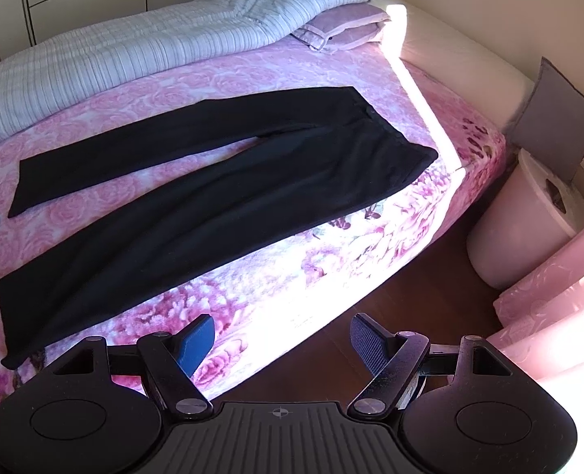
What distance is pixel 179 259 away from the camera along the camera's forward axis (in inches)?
17.26

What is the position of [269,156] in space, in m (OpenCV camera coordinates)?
(-0.044, -0.165, 0.605)

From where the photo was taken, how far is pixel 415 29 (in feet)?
3.531

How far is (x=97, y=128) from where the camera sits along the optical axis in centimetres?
59.9

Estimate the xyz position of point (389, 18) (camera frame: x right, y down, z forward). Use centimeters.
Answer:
(44.5, -98.1, 104.6)

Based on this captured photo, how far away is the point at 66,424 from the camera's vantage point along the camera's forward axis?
0.130 feet

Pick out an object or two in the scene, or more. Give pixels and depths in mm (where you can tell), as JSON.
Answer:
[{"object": "curtain", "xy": [557, 290]}, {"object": "pink bedspread", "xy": [240, 99], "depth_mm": 709}]

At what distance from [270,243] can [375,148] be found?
37.7cm

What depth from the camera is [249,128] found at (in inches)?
25.35

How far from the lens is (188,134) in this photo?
606 mm

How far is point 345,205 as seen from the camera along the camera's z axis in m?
0.559

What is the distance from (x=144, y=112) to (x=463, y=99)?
1.285 metres

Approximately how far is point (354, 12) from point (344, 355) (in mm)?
1352

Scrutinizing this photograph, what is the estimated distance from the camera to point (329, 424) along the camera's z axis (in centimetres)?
5.2

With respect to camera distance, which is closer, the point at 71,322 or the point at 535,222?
the point at 71,322

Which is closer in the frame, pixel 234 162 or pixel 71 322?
pixel 71 322

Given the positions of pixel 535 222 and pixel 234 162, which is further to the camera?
pixel 535 222

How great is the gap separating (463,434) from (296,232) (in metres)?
0.468
